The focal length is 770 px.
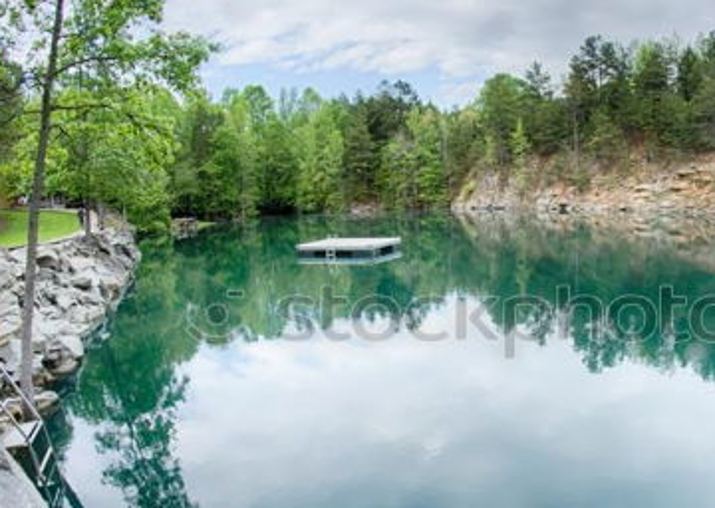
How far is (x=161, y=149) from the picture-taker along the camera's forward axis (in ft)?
53.3

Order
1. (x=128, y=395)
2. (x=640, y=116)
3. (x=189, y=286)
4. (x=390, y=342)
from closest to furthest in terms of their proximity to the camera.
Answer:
(x=128, y=395), (x=390, y=342), (x=189, y=286), (x=640, y=116)

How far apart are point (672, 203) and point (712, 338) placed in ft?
185

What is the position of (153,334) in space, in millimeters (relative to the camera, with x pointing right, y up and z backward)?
(-7364, -3080, -29945)

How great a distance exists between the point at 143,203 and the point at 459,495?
2035 inches

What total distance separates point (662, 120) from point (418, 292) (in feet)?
163

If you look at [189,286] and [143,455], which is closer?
[143,455]

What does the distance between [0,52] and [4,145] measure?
38096 mm

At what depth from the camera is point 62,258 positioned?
3708 cm

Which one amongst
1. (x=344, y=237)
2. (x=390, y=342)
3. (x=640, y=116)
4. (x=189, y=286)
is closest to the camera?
(x=390, y=342)

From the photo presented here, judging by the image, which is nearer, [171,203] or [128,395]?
[128,395]

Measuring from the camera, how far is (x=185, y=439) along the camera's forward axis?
17.4 m

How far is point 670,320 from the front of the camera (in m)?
26.3

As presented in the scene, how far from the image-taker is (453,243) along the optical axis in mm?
57283

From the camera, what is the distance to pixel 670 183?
75.7 metres

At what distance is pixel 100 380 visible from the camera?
23.0 m

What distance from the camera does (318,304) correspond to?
3405 cm

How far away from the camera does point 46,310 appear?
29.4 m

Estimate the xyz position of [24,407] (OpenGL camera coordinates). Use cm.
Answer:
(-677, -326, -1706)

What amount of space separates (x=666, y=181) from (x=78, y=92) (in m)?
69.9

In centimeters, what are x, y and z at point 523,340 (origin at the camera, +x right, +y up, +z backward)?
(557, -290, -2501)

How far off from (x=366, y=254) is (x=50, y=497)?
36416 millimetres

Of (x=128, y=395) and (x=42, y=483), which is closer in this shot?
(x=42, y=483)
